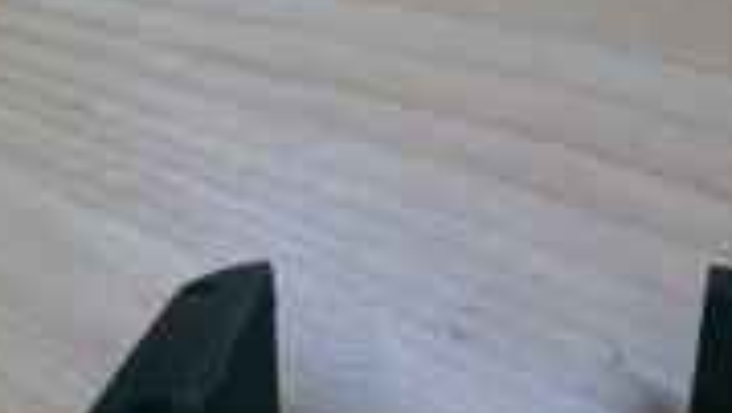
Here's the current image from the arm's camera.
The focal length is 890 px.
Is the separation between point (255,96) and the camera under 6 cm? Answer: nope
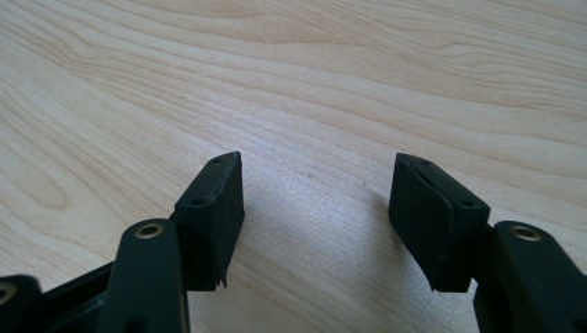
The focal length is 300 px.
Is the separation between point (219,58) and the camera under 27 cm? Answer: yep
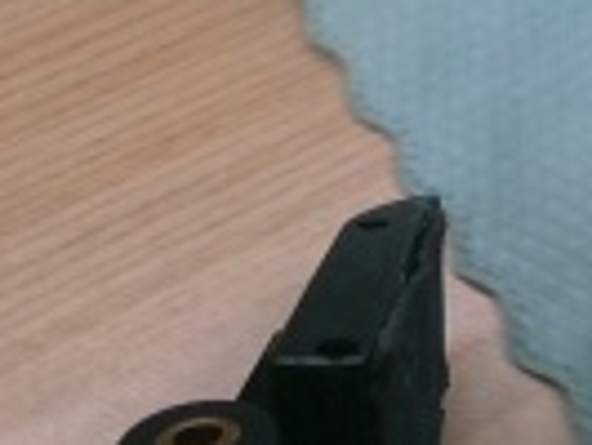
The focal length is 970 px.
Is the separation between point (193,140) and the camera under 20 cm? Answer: yep
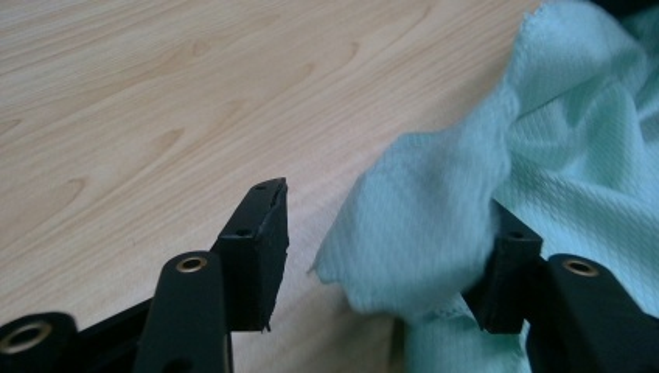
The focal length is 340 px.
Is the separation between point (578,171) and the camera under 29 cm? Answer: yep
